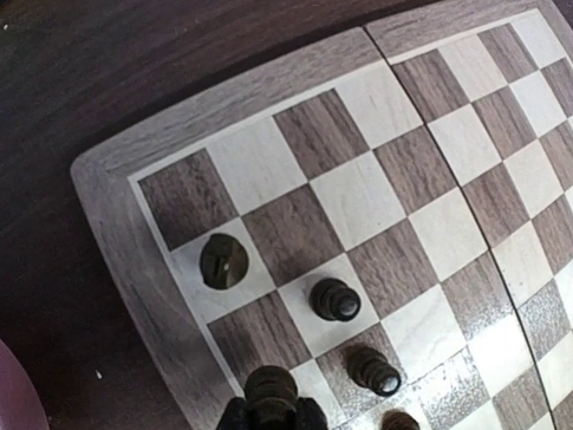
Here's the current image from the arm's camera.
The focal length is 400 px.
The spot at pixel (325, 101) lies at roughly 16 centimetres from the camera.
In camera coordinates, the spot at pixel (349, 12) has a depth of 20 centimetres.
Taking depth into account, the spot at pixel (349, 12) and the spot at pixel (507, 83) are 9 centimetres apart.
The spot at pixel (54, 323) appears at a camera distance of 16 centimetres.
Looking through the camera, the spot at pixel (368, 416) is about 14 centimetres away.
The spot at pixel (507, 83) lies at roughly 17 centimetres from the camera.
